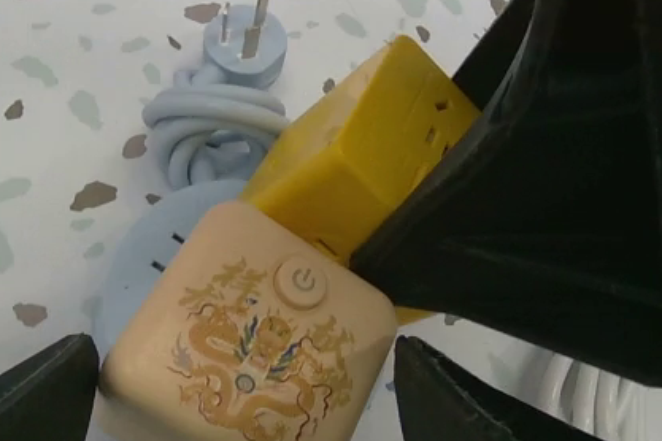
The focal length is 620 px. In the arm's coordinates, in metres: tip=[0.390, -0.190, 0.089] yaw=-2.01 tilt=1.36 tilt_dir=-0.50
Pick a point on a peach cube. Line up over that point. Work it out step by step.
Peach cube: pixel (237, 354)
Where the gripper would land: (244, 349)
Offset right in the image ≈ -0.004 m
Offset up in the image ≈ -0.005 m
Image right, in the arm's axes = (cos(yaw), sin(yaw)) = (cos(-2.01), sin(-2.01)) = (-0.425, -0.905)
Image up, in the arm's axes = (-sin(yaw), cos(yaw)) = (0.905, -0.425)
Move = offset right × image right + offset up × image up = -0.004 × (-0.425, -0.905) + (-0.005) × (0.905, -0.425) = (-0.003, 0.006) m
Target = tip + move = (0.390, -0.190) + (-0.003, 0.006) = (0.387, -0.184) m
Length of the move = √((-0.003)² + 0.006²) = 0.007 m
Lined up already (within 0.02 m)? 0.007 < 0.02, so yes
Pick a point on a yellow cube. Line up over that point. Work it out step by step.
Yellow cube: pixel (372, 148)
Where the gripper would land: (244, 349)
Offset right in the image ≈ 0.025 m
Offset up in the image ≈ 0.046 m
Image right, in the arm's axes = (cos(yaw), sin(yaw)) = (cos(-2.01), sin(-2.01)) = (-0.425, -0.905)
Image up, in the arm's axes = (-sin(yaw), cos(yaw)) = (0.905, -0.425)
Move = offset right × image right + offset up × image up = 0.025 × (-0.425, -0.905) + 0.046 × (0.905, -0.425) = (0.031, -0.042) m
Target = tip + move = (0.390, -0.190) + (0.031, -0.042) = (0.421, -0.232) m
Length of the move = √(0.031² + (-0.042)²) = 0.052 m
Lined up already (within 0.02 m)? 0.052 ≥ 0.02, so no
